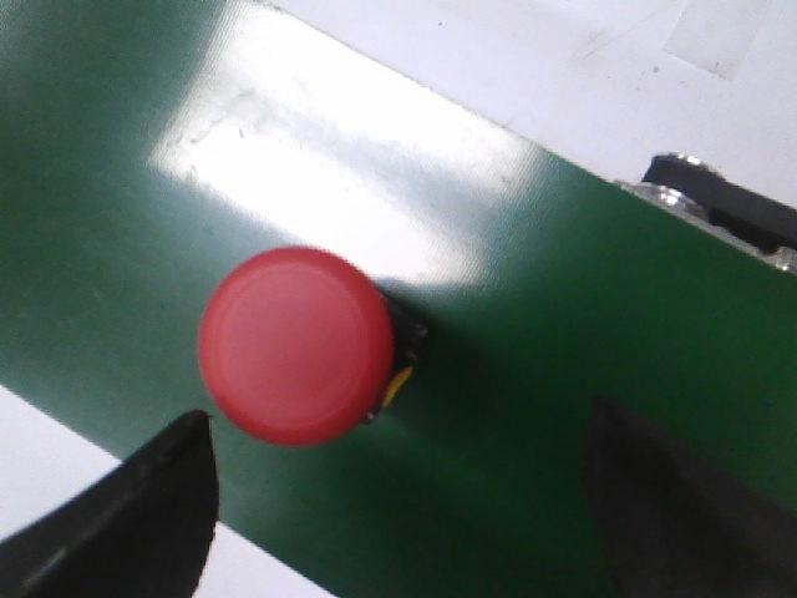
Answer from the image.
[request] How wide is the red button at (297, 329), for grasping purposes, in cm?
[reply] 3.6
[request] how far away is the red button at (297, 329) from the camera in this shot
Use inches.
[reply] 4.3
